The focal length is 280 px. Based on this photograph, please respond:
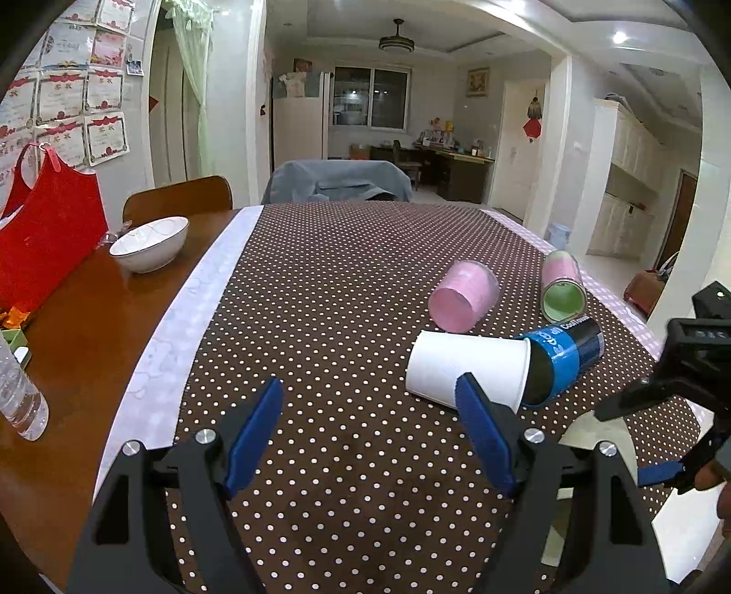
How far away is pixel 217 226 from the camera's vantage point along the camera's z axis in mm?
539

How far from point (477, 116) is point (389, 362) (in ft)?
15.876

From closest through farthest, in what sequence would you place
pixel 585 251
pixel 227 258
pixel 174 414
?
pixel 174 414 → pixel 227 258 → pixel 585 251

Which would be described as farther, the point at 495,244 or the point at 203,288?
the point at 495,244

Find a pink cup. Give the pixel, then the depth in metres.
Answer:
(464,295), 0.265 metres

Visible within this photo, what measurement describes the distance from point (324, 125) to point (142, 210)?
316.9cm

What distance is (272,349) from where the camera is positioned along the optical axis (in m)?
0.263

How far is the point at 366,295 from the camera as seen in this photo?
347mm

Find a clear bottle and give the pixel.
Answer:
(18, 402)

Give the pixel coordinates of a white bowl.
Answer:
[151, 245]

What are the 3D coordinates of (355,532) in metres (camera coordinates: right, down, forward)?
(-0.008, 0.140, 0.133)

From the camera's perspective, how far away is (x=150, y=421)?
172mm

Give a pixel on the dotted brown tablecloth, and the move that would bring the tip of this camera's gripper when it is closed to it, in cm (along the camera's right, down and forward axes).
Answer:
[329,293], offset (-4.7, -5.1, 21.6)

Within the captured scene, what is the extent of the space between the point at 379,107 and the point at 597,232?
399.8 centimetres

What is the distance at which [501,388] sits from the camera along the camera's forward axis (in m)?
0.169

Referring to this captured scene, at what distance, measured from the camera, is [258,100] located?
5.789 ft

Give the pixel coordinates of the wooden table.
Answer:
(92, 320)

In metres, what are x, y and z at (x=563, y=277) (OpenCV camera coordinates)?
(0.254, -0.037, 0.301)

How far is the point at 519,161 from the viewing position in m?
3.185

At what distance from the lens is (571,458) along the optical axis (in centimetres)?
6.0

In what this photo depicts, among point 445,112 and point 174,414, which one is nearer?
point 174,414

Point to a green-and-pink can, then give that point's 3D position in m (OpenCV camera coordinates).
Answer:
[563, 286], at (0.251, -0.026, 0.298)

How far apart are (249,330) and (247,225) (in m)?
0.348
